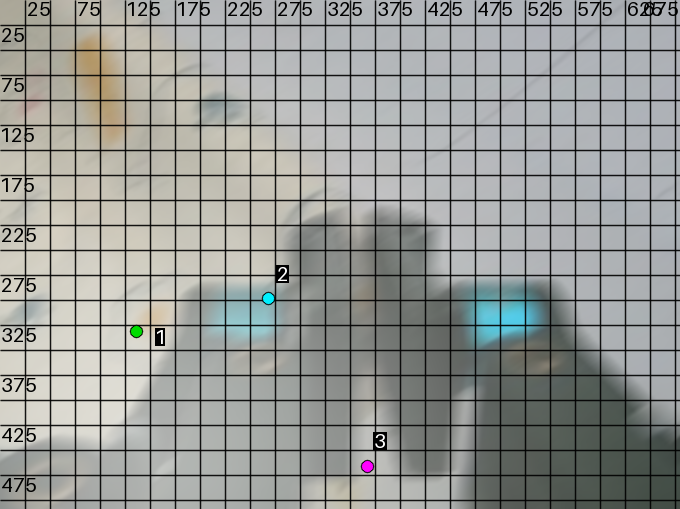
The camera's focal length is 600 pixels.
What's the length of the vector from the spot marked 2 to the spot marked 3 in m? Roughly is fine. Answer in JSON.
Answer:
{"estimate_m": 0.07}
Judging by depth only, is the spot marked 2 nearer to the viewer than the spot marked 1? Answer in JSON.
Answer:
{"estimate": true}
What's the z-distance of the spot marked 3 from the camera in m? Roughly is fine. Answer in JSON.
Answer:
{"estimate_m": 0.14}
